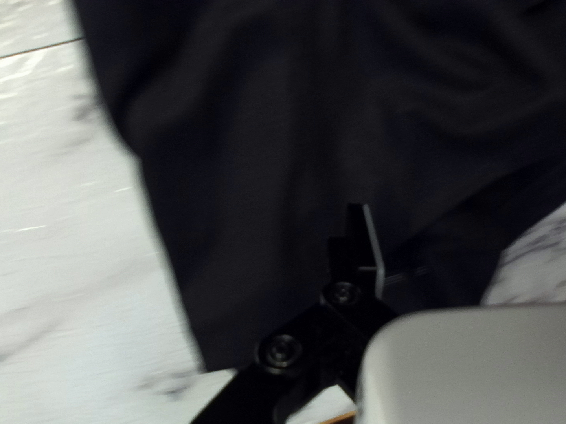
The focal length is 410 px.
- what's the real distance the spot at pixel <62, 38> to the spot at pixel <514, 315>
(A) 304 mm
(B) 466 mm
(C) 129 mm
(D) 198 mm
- D
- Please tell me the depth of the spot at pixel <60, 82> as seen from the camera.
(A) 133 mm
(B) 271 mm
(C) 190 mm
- C
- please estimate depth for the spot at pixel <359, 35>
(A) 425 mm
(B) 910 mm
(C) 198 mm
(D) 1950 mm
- C
